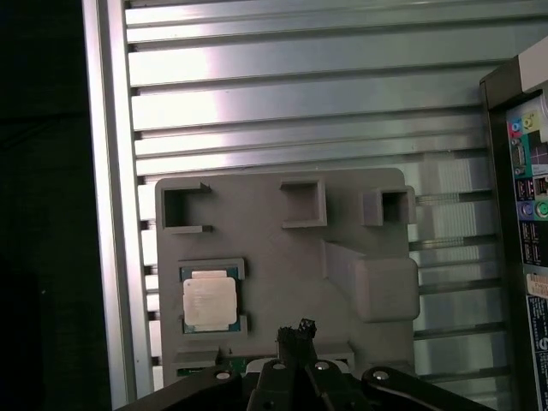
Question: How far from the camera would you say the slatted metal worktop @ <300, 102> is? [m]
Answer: about 0.303 meters

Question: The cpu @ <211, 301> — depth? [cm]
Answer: about 27.6 centimeters

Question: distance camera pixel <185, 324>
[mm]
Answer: about 279 millimeters

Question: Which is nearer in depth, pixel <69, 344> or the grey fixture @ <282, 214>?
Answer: the grey fixture @ <282, 214>

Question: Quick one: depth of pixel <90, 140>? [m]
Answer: about 1.117 meters

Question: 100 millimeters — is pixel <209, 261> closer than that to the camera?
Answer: no

